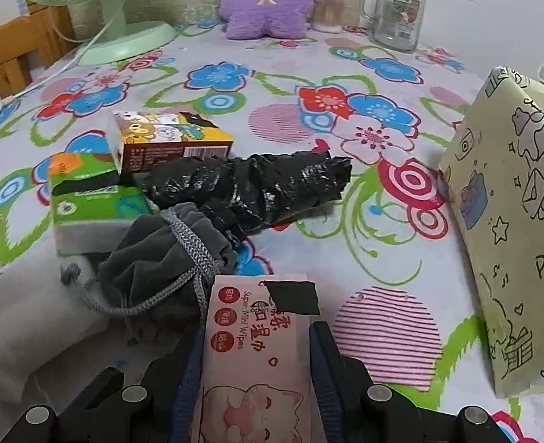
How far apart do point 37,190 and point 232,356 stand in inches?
8.33

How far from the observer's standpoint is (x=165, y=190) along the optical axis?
157 mm

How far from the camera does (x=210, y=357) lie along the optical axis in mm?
110

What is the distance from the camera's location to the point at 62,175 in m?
0.163

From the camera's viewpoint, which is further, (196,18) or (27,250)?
(196,18)

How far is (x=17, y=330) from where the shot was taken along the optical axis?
0.362 feet

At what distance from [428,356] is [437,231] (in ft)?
0.278

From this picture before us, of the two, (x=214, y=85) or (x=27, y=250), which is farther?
(x=214, y=85)

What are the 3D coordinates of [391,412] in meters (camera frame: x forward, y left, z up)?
(0.066, -0.030, -0.045)

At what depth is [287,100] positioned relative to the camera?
11.61 inches

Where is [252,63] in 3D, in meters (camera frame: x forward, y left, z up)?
(0.363, 0.021, 0.190)

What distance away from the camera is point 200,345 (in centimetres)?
10.8

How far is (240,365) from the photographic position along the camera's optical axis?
0.351 ft

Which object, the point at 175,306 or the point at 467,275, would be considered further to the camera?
the point at 467,275

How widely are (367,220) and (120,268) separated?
0.142 meters

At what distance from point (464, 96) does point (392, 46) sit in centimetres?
15.8

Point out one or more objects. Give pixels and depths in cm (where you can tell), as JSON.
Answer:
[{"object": "small cartoon-printed tissue box", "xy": [169, 144], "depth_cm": 17.7}, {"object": "flower-patterned tabletop", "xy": [391, 226], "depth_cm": 19.3}, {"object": "glass mason jar", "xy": [399, 7]}, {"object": "gray drawstring pouch", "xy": [156, 267], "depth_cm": 12.7}, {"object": "rolled black plastic bag", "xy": [252, 190], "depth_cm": 16.8}]

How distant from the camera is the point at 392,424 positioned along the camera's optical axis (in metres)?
0.062
